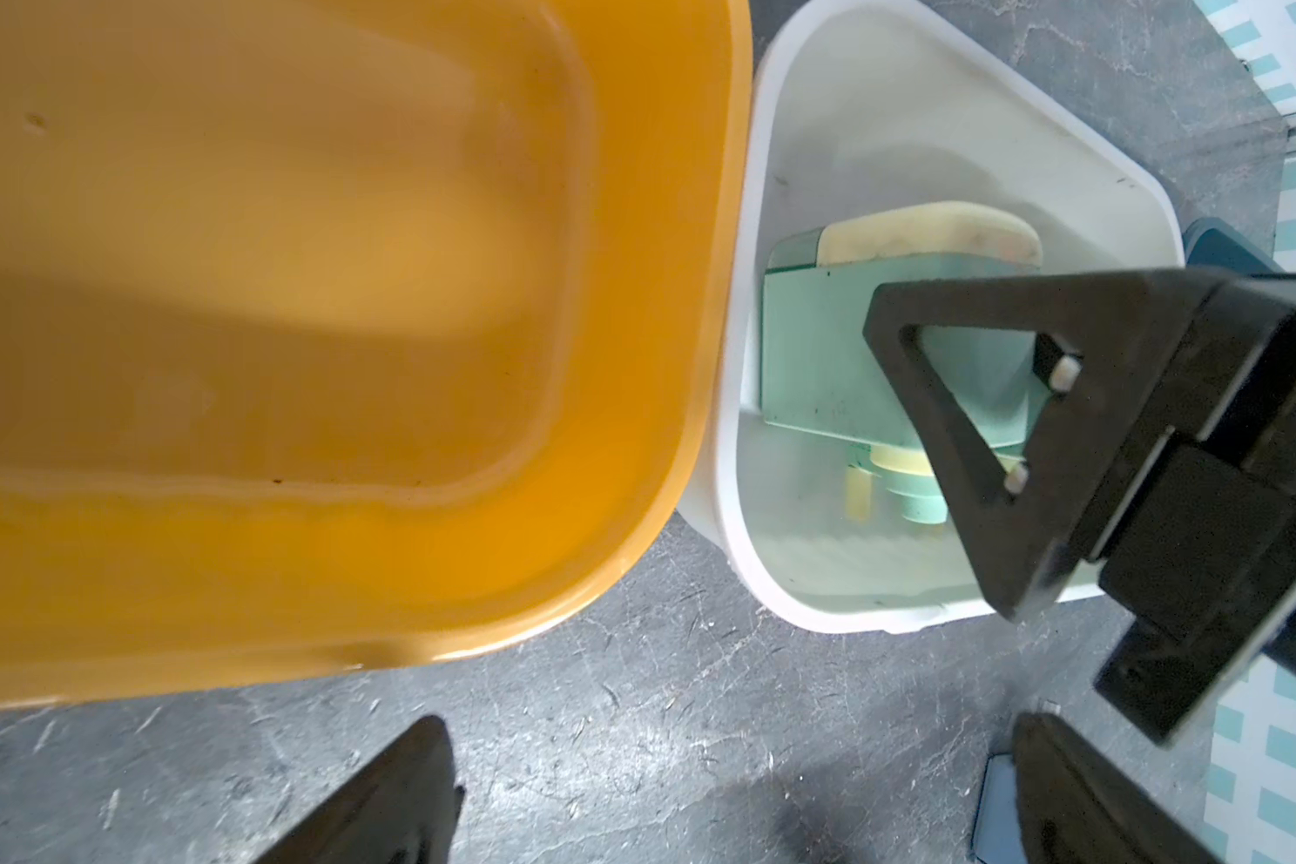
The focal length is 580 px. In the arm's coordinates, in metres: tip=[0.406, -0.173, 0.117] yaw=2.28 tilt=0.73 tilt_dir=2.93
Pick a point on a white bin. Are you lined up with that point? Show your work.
White bin: pixel (896, 118)
Where the gripper would land if lowered vertically: (534, 586)
Gap right in the picture ~ 0.114 m
Gap up in the picture ~ 0.142 m
Picture right, in the arm's axes = (cos(yaw), sin(yaw)) = (cos(2.28), sin(2.28)) = (-0.651, 0.759)
Picture up, in the arm's axes = (-sin(yaw), cos(yaw)) = (-0.759, -0.651)
Move = gap right * picture right + gap up * picture up = 0.114 * (-0.651, 0.759) + 0.142 * (-0.759, -0.651) = (-0.182, -0.006) m
Goal = tip + move = (0.406, -0.173) + (-0.182, -0.006) = (0.224, -0.179) m
Length of the move = sqrt((-0.182)**2 + (-0.006)**2) = 0.182 m
Lined up (within 0.02 m)? 0.182 >= 0.02, so no
